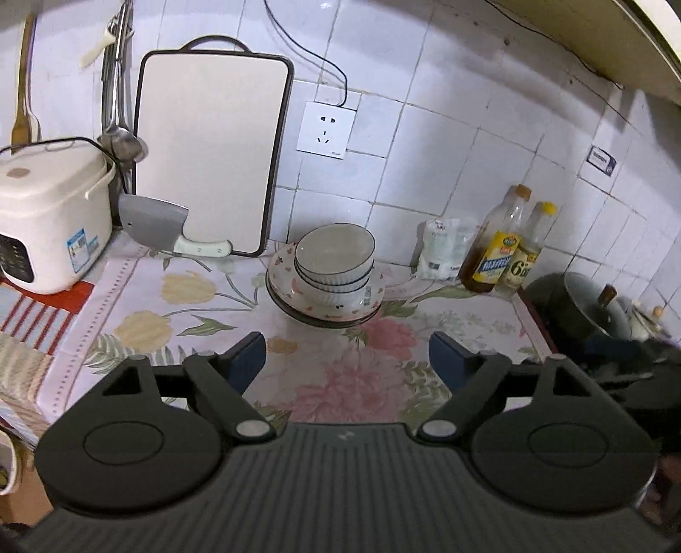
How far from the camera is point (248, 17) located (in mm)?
385

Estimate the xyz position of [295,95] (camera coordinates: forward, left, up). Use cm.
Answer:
(48.2, 8.2, 28.5)

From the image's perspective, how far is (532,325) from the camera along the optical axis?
0.646 metres

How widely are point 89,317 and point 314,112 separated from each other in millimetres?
506

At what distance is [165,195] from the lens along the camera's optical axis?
523 millimetres

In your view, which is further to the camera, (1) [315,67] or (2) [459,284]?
(2) [459,284]

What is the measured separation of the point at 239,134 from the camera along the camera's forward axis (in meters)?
0.484

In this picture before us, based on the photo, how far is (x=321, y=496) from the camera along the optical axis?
0.042 meters

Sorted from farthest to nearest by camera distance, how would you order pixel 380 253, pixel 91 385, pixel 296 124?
pixel 380 253 > pixel 296 124 > pixel 91 385

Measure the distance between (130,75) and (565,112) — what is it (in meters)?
0.855

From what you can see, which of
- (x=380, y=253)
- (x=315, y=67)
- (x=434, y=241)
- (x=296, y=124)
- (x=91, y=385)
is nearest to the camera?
(x=91, y=385)

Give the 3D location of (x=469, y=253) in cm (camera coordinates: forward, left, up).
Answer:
(70.4, -29.4, 2.6)

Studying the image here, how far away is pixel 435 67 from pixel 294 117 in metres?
0.260

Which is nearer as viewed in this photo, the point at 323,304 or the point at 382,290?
the point at 323,304

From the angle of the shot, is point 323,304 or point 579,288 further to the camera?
point 579,288

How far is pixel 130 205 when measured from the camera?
512 millimetres

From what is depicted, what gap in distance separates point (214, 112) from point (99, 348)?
41.6 centimetres

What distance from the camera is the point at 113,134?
1.330 feet

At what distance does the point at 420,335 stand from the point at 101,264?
0.606 meters

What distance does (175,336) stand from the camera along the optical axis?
41.7 centimetres

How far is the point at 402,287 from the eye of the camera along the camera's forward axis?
0.640 m

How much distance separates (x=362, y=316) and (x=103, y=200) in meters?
0.506

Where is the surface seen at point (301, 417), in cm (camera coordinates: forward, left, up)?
(37.5, 5.5, -19.8)
